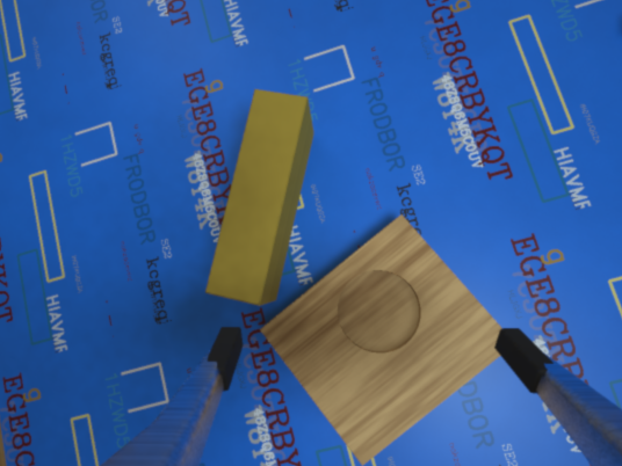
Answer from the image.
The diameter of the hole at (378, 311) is 4.6 cm.
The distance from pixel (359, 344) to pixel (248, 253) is 8.1 cm.
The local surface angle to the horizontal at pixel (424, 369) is 0 deg.
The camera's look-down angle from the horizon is 79 deg.
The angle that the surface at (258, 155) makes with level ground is 0 deg.
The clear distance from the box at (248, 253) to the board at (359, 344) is 0.8 cm.
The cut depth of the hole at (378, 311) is 0.4 cm.
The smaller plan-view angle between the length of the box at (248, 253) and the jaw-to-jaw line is 78 deg.
